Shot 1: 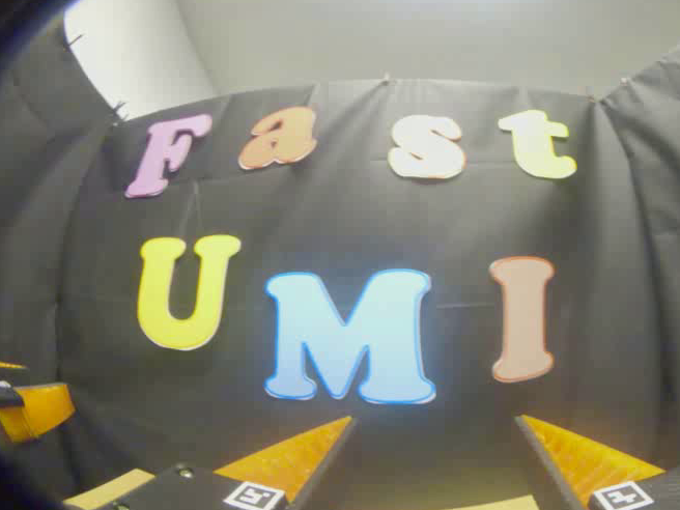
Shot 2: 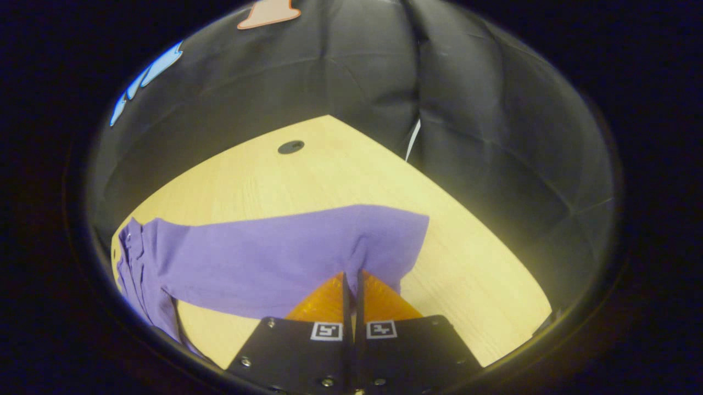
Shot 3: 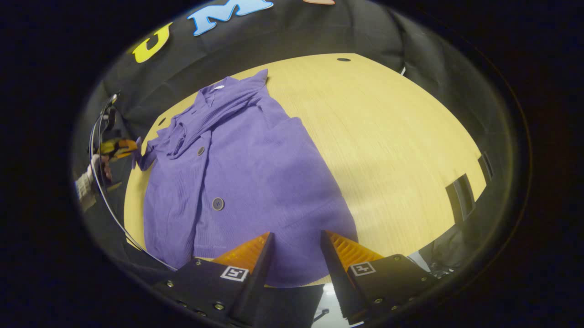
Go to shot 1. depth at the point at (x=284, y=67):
118.9 cm.
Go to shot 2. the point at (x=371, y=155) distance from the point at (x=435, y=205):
14.7 cm.
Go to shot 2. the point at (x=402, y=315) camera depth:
7.5 cm.
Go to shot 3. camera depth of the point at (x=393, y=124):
19.3 cm.
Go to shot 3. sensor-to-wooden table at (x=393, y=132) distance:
18.5 cm.
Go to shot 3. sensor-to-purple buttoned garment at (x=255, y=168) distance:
19.9 cm.
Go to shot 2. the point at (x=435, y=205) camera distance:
21.1 cm.
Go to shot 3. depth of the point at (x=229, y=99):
26.7 cm.
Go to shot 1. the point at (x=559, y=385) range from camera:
56.8 cm.
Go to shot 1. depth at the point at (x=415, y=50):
112.7 cm.
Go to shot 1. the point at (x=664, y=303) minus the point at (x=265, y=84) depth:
-72.5 cm.
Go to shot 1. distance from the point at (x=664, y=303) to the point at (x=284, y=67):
160.4 cm.
